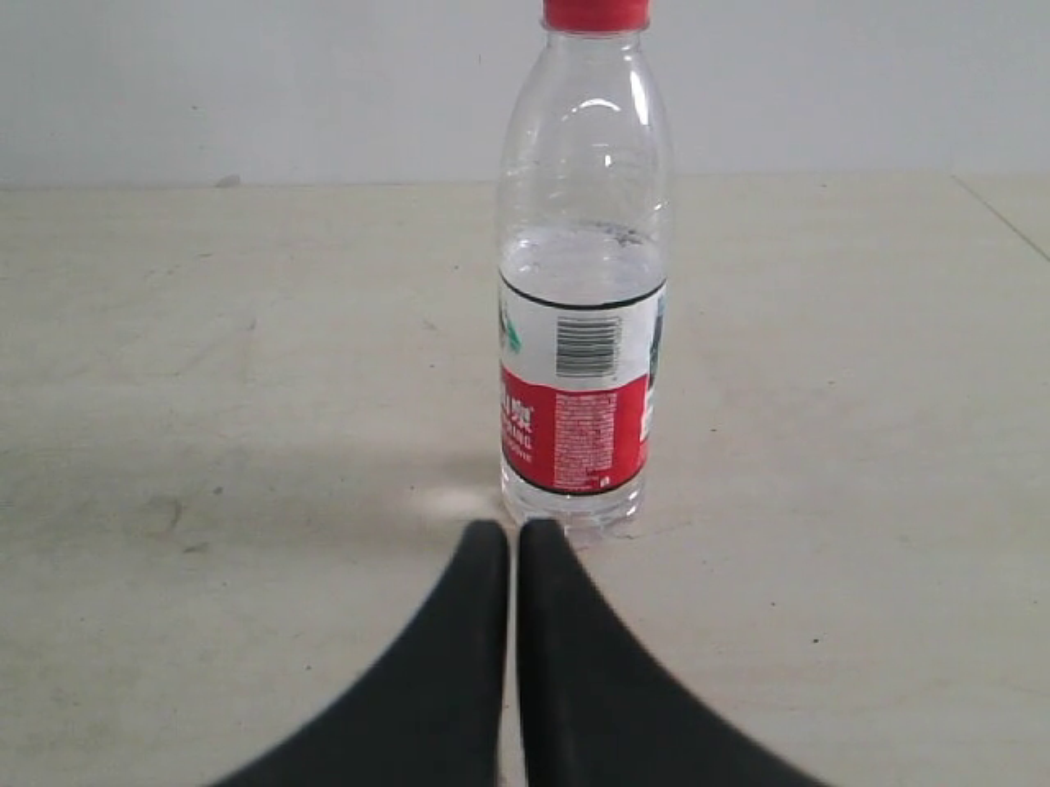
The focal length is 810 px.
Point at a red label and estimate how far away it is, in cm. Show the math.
Pixel: (570, 441)
Opposite edges: (502, 429), (642, 433)
Apparent size = √((642 − 502)² + (433 − 429)²) = 140 px
Real size ≈ 5.9 cm
Distance from the camera = focal length × real size / apparent size = 810 × 5.9 / 140 = 34.1 cm
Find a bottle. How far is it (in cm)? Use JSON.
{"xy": [584, 179], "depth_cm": 27.7}
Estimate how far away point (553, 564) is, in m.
0.100
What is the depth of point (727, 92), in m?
0.648
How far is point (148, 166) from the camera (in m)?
0.678
